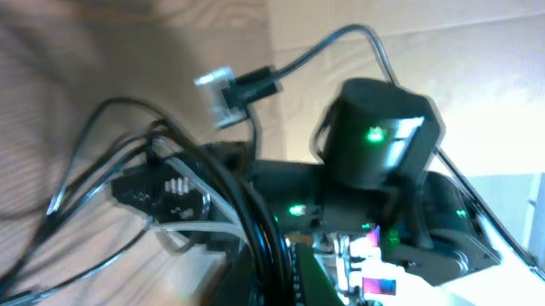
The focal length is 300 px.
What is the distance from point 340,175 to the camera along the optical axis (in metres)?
0.201

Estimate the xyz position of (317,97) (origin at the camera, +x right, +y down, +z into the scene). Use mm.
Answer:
(128, -156, 837)

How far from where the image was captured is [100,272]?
27.0 centimetres

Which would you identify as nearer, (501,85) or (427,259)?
(427,259)

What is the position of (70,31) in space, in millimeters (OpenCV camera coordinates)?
(-169, -101, 249)

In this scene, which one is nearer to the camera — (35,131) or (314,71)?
(35,131)

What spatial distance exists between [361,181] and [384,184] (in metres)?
0.018

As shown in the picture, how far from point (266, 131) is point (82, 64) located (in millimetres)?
505

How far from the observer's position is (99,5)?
278 millimetres

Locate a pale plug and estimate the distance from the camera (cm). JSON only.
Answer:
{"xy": [219, 92], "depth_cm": 20.6}

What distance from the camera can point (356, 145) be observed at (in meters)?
0.183

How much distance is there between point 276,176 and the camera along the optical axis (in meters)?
0.218

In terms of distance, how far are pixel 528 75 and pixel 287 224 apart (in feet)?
2.678

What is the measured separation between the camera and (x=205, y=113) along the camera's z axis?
0.461 m

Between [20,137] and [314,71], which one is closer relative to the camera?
[20,137]

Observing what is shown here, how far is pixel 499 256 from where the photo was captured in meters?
0.223

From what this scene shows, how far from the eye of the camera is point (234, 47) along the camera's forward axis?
22.58 inches

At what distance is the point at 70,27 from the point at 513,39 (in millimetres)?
870
